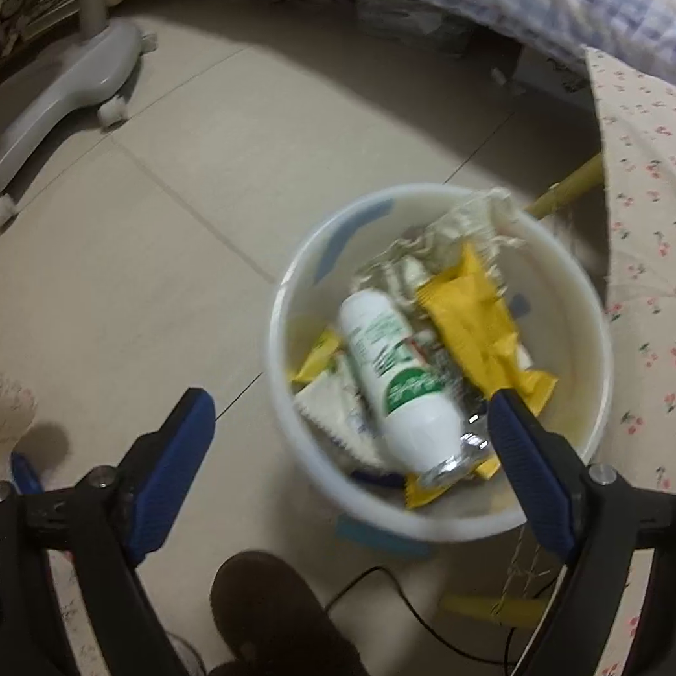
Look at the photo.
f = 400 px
Measured across, the bottle at [418, 419] comes to 3.7cm.
From the white bin at [555, 304] to the yellow wrapper at [472, 319] it is 7.4cm.
